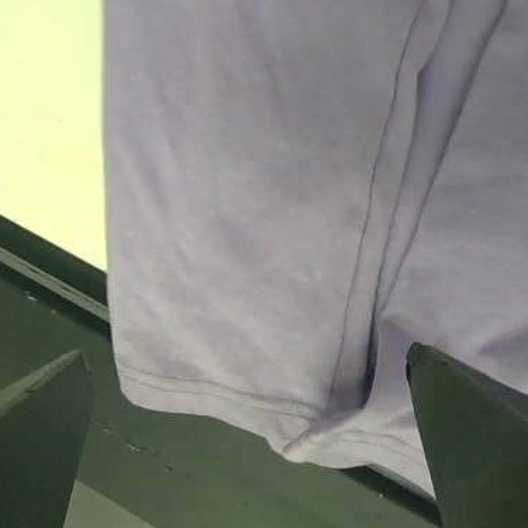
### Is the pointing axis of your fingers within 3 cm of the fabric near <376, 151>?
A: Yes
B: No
B

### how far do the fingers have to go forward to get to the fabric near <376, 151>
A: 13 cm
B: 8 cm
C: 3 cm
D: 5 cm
B

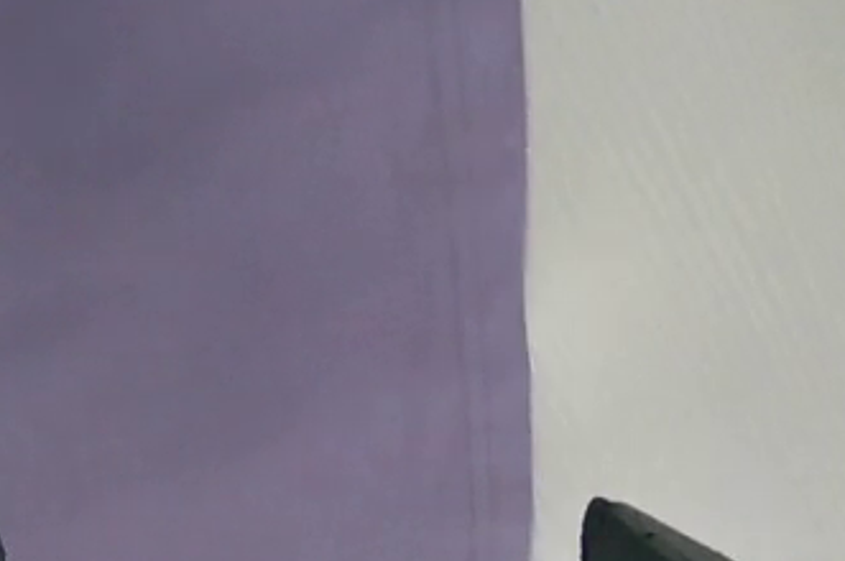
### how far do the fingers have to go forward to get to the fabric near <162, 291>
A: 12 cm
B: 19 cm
A

